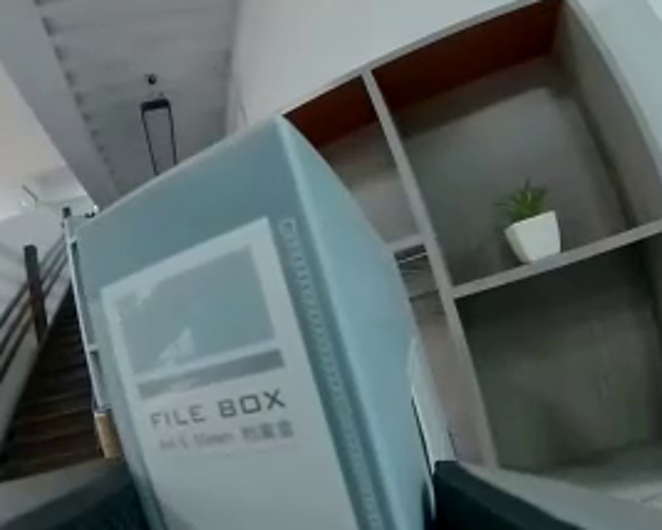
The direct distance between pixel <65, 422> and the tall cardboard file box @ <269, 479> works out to 370.5 centimetres.
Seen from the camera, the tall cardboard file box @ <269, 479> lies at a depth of 5.5 centimetres.
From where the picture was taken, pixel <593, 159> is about 43.7 centimetres away.
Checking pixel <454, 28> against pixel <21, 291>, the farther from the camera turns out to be pixel <21, 291>.
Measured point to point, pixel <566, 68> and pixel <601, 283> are 28.3 centimetres apart.
